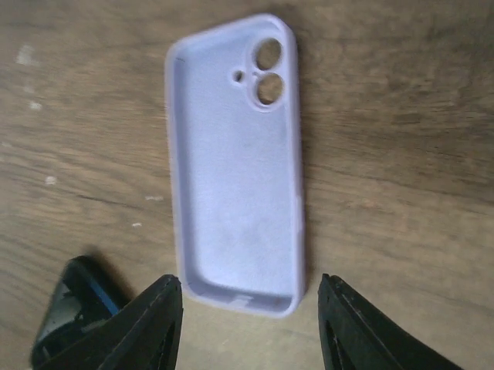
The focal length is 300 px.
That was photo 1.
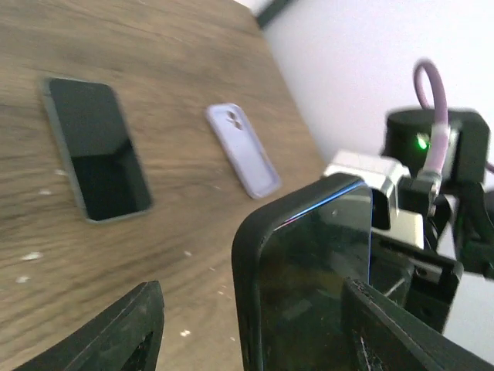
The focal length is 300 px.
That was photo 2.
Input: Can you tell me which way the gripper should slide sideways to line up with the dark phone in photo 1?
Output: left
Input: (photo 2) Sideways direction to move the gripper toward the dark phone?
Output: left
